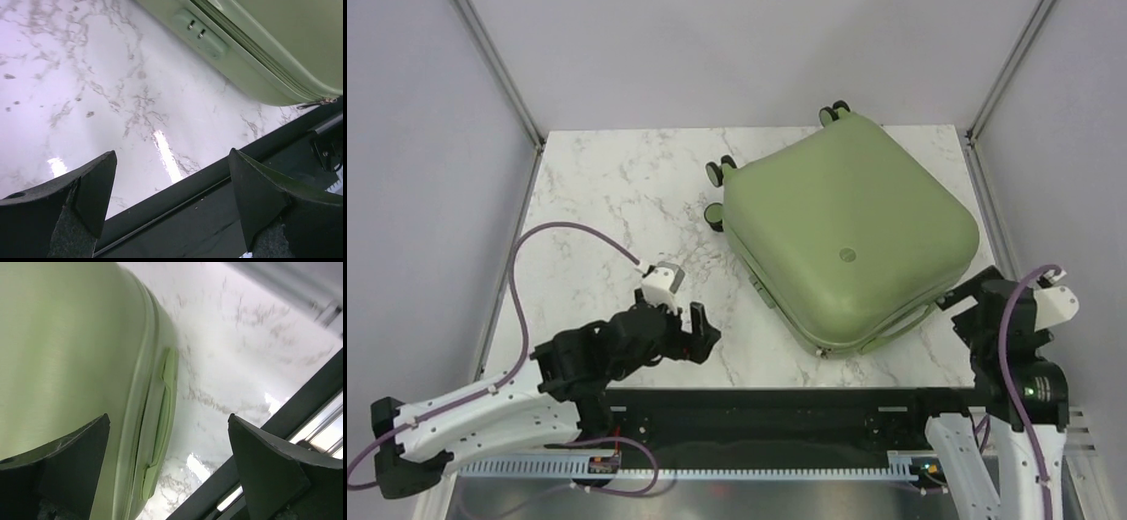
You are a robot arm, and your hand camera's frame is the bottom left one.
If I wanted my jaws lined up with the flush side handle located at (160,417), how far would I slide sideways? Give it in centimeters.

left by 1.2 centimeters

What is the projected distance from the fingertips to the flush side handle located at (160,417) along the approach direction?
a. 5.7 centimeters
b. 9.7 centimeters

b. 9.7 centimeters

